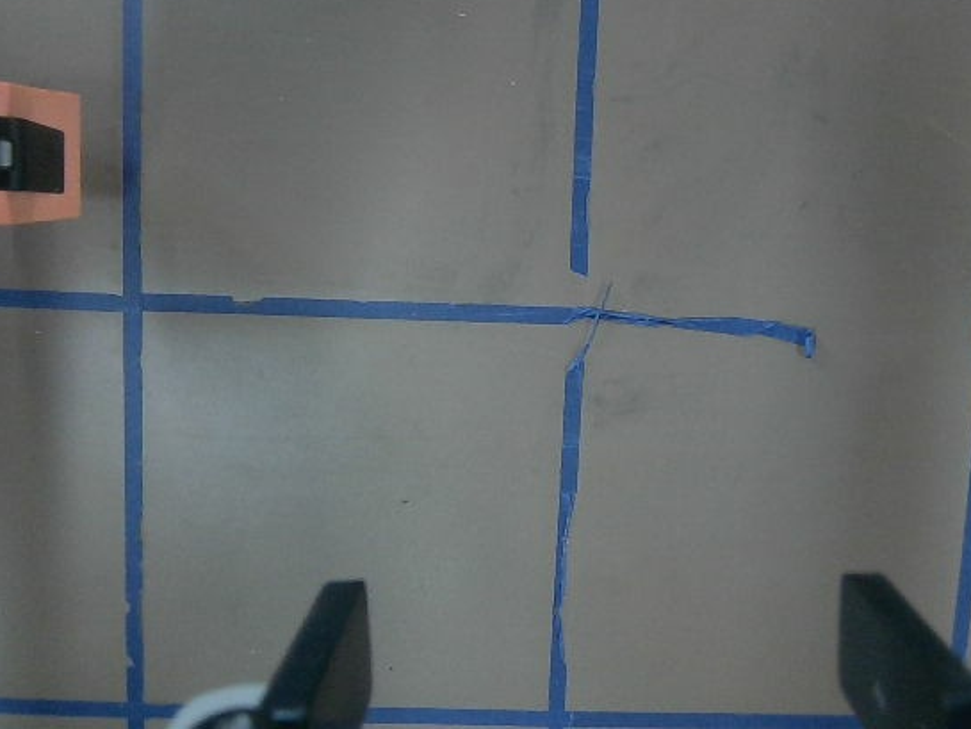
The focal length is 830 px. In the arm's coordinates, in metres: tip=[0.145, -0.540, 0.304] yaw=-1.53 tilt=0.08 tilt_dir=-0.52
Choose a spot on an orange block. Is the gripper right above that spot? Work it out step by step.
Orange block: pixel (54, 109)
Where the gripper would land: (542, 387)
Error right in the image ≈ -0.230 m
Error up in the image ≈ 0.145 m
Image right, in the arm's axes = (cos(yaw), sin(yaw)) = (cos(-1.53), sin(-1.53)) = (0.041, -0.999)
Image up, in the arm's axes = (-sin(yaw), cos(yaw)) = (0.999, 0.041)
Move = error right × image right + error up × image up = -0.230 × (0.041, -0.999) + 0.145 × (0.999, 0.041) = (0.135, 0.236) m
Target = tip + move = (0.145, -0.540) + (0.135, 0.236) = (0.280, -0.304) m
Length of the move = √(0.135² + 0.236²) = 0.272 m
Lined up (within 0.02 m)? 0.272 ≥ 0.02, so no
